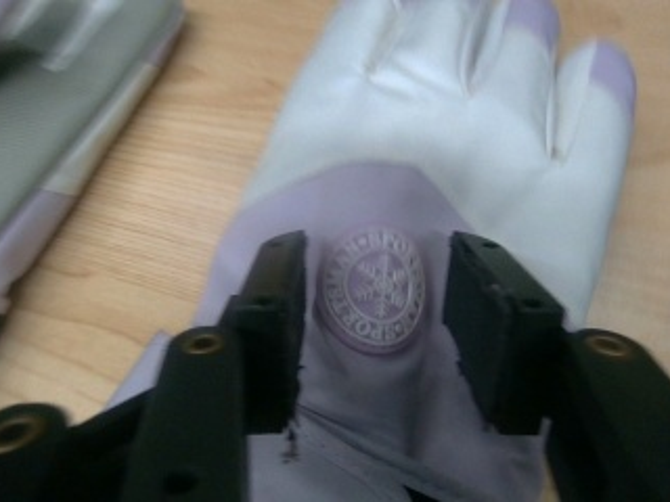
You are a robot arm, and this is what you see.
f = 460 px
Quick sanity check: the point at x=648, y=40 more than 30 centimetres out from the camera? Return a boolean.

false

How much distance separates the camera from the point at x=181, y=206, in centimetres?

16.6 centimetres

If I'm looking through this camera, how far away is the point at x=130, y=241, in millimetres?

161 millimetres

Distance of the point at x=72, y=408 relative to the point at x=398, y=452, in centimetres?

10.6 centimetres

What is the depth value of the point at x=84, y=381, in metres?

0.143 metres

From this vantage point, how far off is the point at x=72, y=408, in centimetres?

14.0 centimetres

